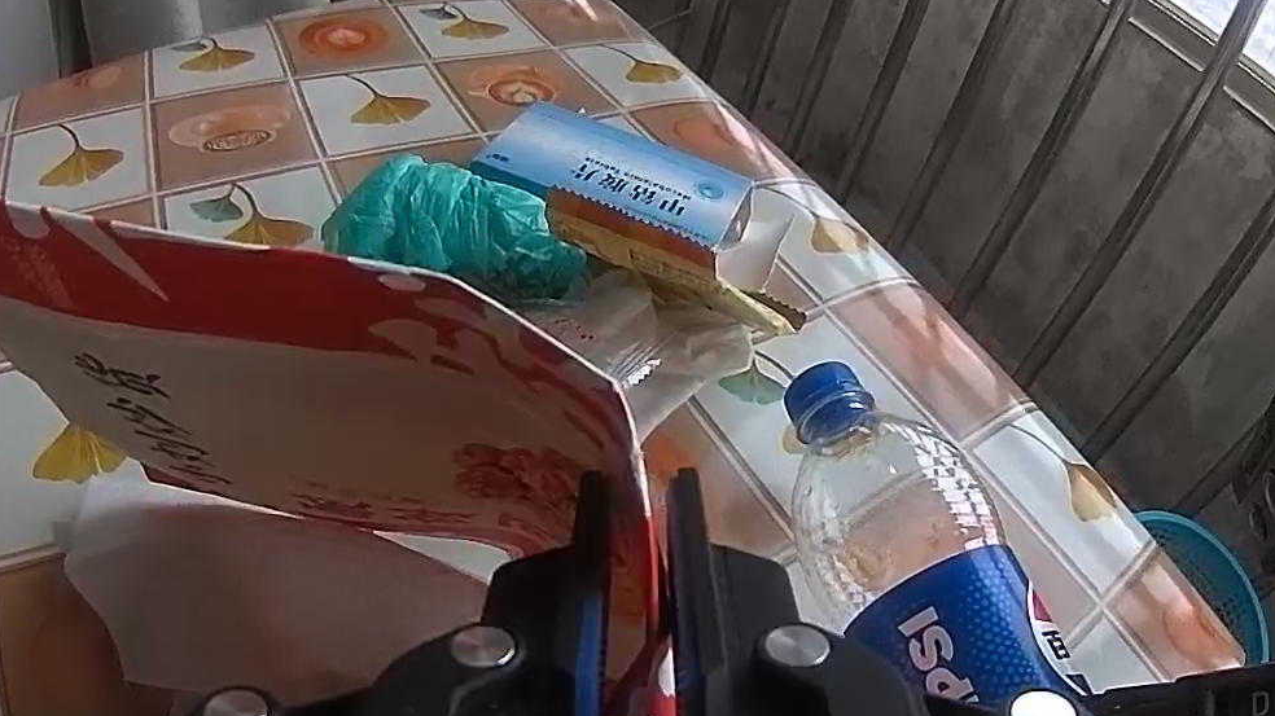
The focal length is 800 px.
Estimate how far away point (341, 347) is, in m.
0.11
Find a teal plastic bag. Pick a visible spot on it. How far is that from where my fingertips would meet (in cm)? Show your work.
Where the fingertips would meet: at (639, 509), depth ≈ 13.1 cm
Teal plastic bag: at (432, 216), depth ≈ 30.8 cm
Forward = object depth - fingertip depth = 30.8 - 13.1 = 17.7 cm
Right of the fingertips ≈ -8.3 cm
Down from the fingertips ≈ -6.9 cm
Distance = √(forward² + right² + down²) = √(17.7² + (-8.3)² + (-6.9)²) = 20.7 cm
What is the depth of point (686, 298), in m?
0.30
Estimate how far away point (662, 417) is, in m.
0.32
